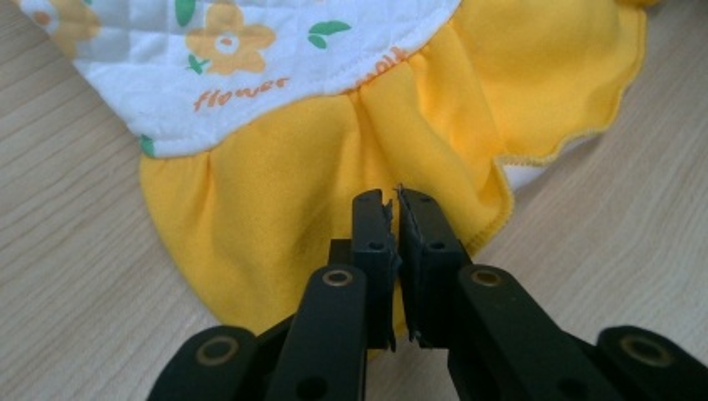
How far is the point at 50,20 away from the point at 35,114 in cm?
4.1

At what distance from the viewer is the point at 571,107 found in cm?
12.4

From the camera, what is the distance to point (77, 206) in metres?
0.114

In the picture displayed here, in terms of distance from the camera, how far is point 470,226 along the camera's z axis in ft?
0.301

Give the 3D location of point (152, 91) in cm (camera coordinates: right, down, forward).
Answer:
(-6.0, -3.3, 10.7)

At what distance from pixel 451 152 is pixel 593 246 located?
0.062m

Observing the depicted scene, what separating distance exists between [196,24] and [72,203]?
0.069 m

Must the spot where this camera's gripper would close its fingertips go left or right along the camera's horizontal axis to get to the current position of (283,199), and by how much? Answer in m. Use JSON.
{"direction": "left", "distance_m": 0.028}

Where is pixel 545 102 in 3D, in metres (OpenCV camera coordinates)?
(0.066, -0.034, 0.124)

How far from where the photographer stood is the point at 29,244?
0.109 m

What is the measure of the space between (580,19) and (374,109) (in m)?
0.080

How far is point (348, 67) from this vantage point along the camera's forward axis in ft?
0.363

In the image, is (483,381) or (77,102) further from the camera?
(77,102)

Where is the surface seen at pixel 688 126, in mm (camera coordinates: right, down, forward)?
(128, -29, 138)

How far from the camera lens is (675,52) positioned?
15.1cm

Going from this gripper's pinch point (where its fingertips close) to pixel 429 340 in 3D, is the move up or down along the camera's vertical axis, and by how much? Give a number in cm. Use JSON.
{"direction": "down", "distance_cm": 2.2}

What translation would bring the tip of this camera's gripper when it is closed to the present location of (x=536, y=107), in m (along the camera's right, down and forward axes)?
(0.052, -0.039, 0.009)

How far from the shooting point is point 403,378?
0.330 feet

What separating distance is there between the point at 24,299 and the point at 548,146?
16.2 cm

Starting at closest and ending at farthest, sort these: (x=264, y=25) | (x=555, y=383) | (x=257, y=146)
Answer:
(x=555, y=383) → (x=257, y=146) → (x=264, y=25)

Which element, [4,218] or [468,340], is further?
[4,218]

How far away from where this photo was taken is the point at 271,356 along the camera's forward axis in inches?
2.46

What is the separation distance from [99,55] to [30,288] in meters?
0.072

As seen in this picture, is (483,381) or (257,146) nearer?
(483,381)

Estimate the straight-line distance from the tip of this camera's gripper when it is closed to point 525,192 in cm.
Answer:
5.0

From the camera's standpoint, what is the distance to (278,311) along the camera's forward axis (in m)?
0.088

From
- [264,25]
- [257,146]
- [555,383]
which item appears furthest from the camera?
[264,25]
